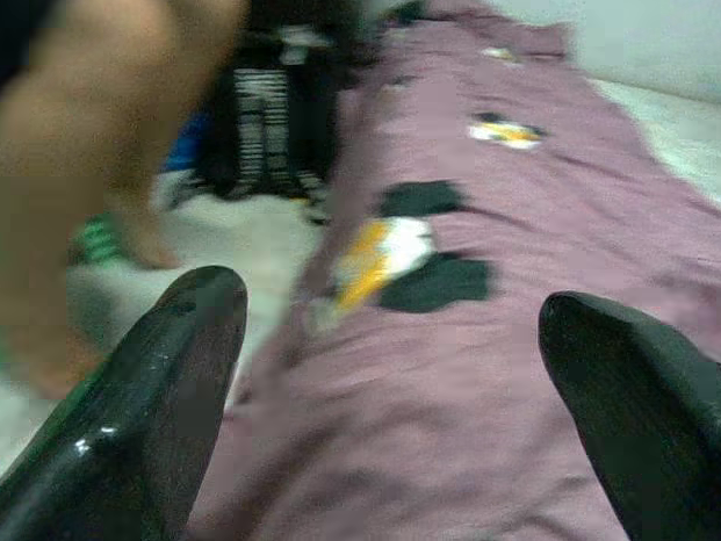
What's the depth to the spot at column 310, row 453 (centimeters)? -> around 28 centimeters
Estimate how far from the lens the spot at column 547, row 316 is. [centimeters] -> around 10 centimeters
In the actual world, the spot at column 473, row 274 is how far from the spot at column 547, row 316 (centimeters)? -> around 28 centimeters
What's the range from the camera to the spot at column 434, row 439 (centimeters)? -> around 24 centimeters
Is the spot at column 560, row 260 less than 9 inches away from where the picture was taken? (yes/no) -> no
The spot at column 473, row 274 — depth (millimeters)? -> around 377 millimeters
